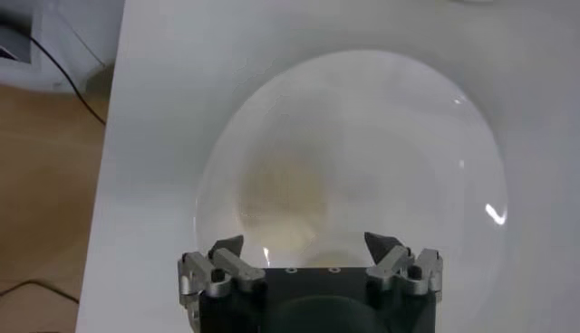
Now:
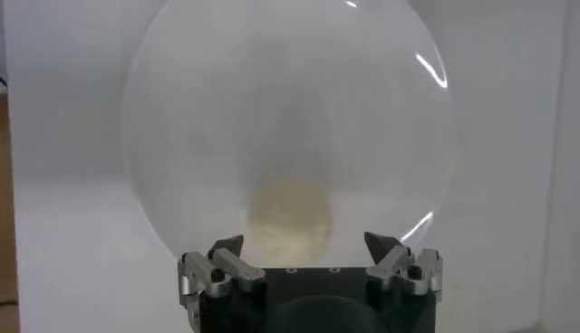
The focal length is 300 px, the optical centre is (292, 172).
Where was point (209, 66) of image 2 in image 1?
[281, 147]
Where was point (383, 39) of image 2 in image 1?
[448, 138]
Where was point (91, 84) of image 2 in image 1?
[173, 151]
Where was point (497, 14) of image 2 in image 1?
[564, 120]
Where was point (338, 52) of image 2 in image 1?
[402, 144]
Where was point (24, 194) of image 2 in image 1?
[97, 241]
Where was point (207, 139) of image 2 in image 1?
[267, 214]
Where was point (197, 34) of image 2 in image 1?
[276, 119]
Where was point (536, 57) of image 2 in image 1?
out of view
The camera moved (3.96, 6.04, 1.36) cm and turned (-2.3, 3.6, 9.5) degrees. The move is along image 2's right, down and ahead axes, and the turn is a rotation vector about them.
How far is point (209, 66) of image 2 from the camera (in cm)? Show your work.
Same point in image 1: (281, 147)
Lens distortion: small
Without the rotation = (281, 147) rotated by (2.3, -3.6, -9.5) degrees = (257, 138)
Parallax in y = 138 - 66 = 72 px
Pixels from centre = 138 - 172 = -34 px
Depth = (focal length * move down - pixels from centre * move ahead) / parallax = (300 * 6.04 - (-34) * 1.36) / 72 = (1812 - (-46.24)) / 72 = 1858.24 / 72 = 25.8 cm
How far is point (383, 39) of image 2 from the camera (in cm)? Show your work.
Same point in image 1: (448, 138)
Lens distortion: small
Without the rotation = (448, 138) rotated by (2.3, -3.6, -9.5) degrees = (417, 104)
Parallax in y = 104 - 39 = 65 px
Pixels from centre = 104 - 172 = -68 px
Depth = (focal length * move down - pixels from centre * move ahead) / parallax = (300 * 6.04 - (-68) * 1.36) / 65 = (1812 - (-92.48)) / 65 = 1904.48 / 65 = 29.3 cm
